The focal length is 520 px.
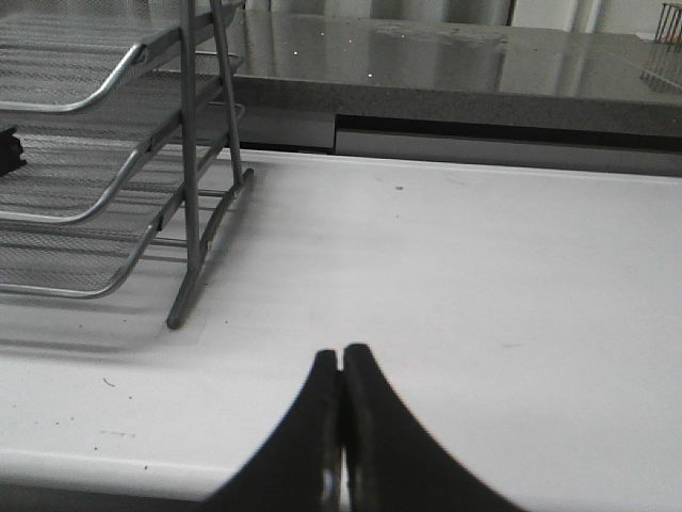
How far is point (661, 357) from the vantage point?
38.0 cm

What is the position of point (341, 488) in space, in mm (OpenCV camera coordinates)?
(1, 39, 84)

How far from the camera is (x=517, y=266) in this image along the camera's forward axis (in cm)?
47.7

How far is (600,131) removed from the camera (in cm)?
64.5

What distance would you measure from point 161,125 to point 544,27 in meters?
1.028

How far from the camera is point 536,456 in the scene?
0.302 m

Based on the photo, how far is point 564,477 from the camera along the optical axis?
29.1 cm

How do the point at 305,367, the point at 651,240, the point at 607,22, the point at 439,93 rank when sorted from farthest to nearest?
the point at 607,22, the point at 439,93, the point at 651,240, the point at 305,367

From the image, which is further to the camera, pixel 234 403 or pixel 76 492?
pixel 234 403

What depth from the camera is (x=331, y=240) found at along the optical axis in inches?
19.66

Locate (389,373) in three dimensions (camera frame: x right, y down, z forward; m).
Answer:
(0.035, 0.087, 0.352)

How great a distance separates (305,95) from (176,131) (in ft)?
0.958

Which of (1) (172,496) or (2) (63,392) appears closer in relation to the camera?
(1) (172,496)

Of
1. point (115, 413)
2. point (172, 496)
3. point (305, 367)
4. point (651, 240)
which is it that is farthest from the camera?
point (651, 240)

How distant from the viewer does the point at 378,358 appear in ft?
1.194

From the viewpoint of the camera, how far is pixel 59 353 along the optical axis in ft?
1.157

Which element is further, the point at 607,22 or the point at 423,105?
the point at 607,22

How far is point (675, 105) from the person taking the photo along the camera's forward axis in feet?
2.058

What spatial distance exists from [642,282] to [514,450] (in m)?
0.246

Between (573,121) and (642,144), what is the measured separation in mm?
106

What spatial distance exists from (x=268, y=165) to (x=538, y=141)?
0.345 metres

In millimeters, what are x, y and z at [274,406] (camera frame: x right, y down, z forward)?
(-39, 100, 323)

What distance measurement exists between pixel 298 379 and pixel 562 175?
0.479 meters
